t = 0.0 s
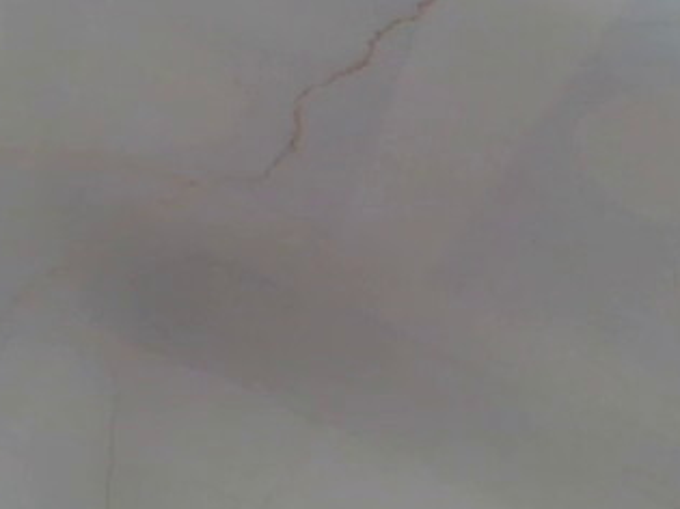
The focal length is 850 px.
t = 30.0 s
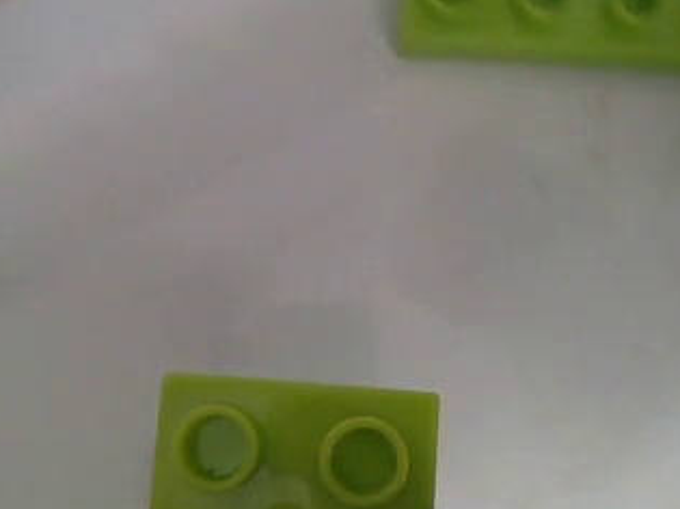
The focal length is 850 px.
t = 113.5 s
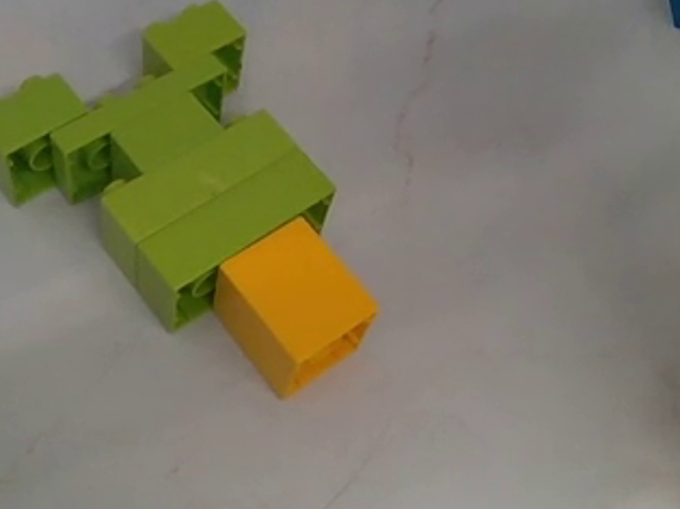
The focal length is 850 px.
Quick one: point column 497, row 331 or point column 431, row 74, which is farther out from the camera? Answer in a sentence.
Of the two, point column 431, row 74 and point column 497, row 331, the farther is point column 431, row 74.

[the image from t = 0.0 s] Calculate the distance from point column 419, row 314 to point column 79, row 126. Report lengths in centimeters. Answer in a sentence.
The distance separating point column 419, row 314 and point column 79, row 126 is roughly 11.5cm.

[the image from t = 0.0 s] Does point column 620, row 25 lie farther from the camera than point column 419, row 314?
yes

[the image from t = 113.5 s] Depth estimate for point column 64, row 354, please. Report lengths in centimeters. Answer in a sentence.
The distance between the lens and point column 64, row 354 is 25.8cm.

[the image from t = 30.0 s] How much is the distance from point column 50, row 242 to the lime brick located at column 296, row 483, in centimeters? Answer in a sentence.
The 3D distance between point column 50, row 242 and the lime brick located at column 296, row 483 comes to 8.2cm.

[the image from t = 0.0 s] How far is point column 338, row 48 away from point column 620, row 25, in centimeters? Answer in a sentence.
The Euclidean distance from point column 338, row 48 to point column 620, row 25 measures 10.1cm.

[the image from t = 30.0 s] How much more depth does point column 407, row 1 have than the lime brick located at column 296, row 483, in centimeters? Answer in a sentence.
The range offset of point column 407, row 1 beyond the lime brick located at column 296, row 483 is 6.1cm.

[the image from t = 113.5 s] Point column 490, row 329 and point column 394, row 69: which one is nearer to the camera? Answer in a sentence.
The nearer to the camera, of point column 490, row 329 and point column 394, row 69, is point column 490, row 329.

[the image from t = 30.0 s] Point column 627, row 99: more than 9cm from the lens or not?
yes

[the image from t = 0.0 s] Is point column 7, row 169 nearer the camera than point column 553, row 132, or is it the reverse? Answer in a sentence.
Comparing how far point column 7, row 169 and point column 553, row 132 are from the camera, the nearer is point column 7, row 169.

